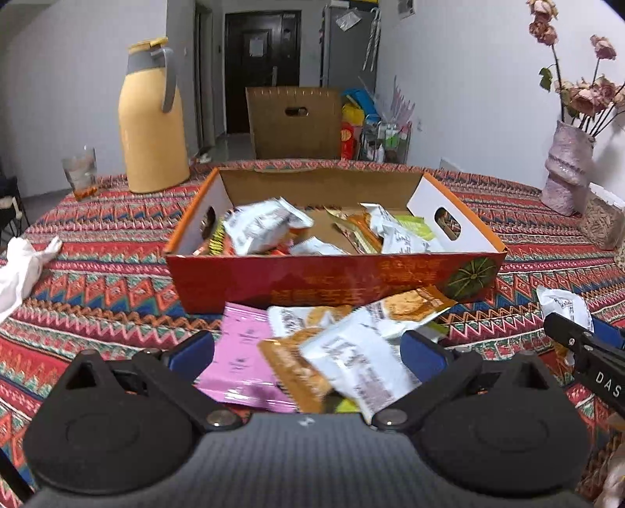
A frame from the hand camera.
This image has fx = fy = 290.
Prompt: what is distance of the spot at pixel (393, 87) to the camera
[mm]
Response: 2102 mm

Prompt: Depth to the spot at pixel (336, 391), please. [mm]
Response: 173 mm

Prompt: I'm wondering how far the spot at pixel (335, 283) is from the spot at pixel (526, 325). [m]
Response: 0.23 m

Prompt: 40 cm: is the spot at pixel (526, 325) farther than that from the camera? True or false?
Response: False

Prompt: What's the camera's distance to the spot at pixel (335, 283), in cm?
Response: 25 cm

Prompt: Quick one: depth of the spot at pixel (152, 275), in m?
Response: 0.31 m

